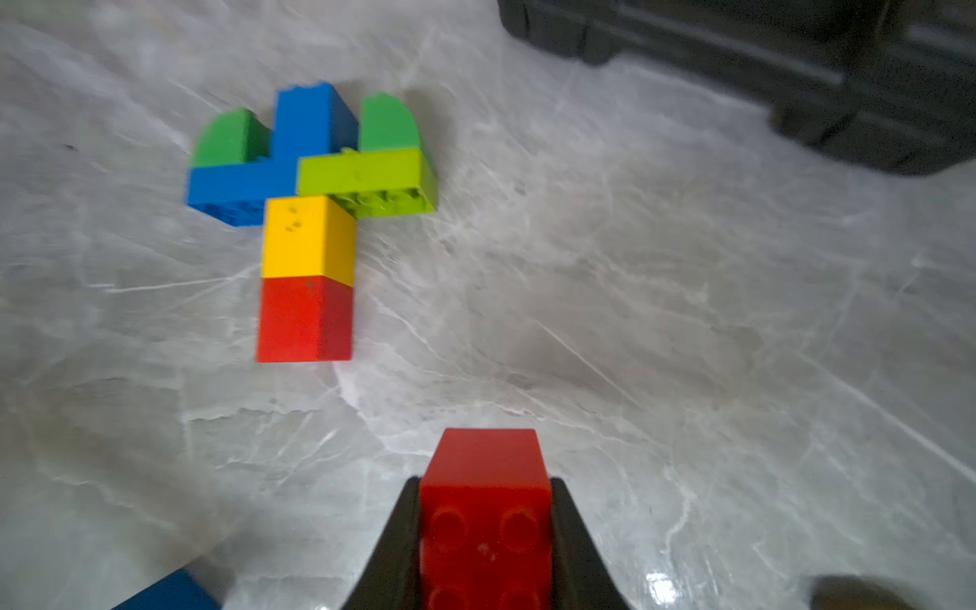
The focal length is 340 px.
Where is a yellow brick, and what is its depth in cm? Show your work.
Position in the image: (310, 230)
Edge pixels: (307, 276), (312, 196)
Span in the image = sqrt((312 - 307)**2 + (276 - 196)**2) = 80 px
Actual span ~ 3.8 cm
Depth = focal length * actual span / span in the image = 340 * 3.8 / 80 = 16.1 cm
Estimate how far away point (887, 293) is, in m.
0.164
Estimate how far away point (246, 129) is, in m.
0.183
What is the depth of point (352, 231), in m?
0.195
